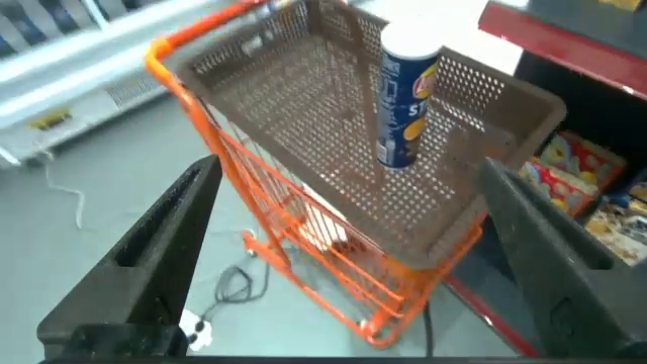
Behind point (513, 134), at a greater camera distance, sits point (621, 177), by 146 mm.
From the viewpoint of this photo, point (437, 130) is 537 mm away.
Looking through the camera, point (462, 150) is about 519 mm away.
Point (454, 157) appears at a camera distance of 516 mm.
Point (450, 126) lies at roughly 538 mm from the camera.
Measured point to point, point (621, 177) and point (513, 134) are 340 mm apart.
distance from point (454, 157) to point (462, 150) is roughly 18 mm
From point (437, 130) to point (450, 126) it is 23 mm.
